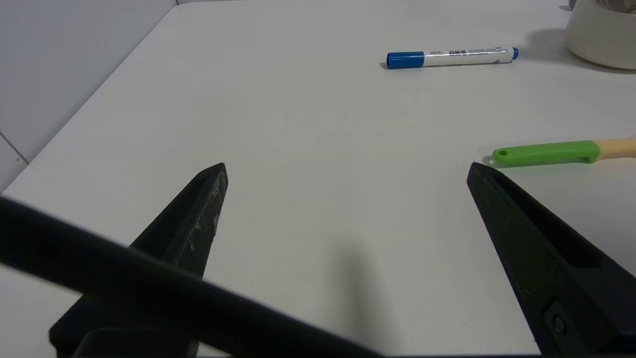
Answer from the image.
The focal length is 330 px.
Are the camera and the point at (327, 261) separated by more than 9 cm?
Yes

In this picture, how far from the camera is the point at (587, 316)? Reply in plain English.
6.5 cm.

what depth is the point at (168, 66) at
Reply in plain English.
Somewhere near 38.6 cm.

Is the distance from the camera to the point at (495, 218) greater than the distance to the point at (186, 147)?
No

In this picture, how far from the camera is the point at (496, 130)? Reply in plain English.
Close to 27.8 cm.

Give the depth of the point at (278, 160) relative to the camera. Reply in plain English.
Depth: 26.3 cm.

Work out how far the point at (168, 66) is from the point at (327, 261). Reply in plain English.
They're about 31.8 cm apart.

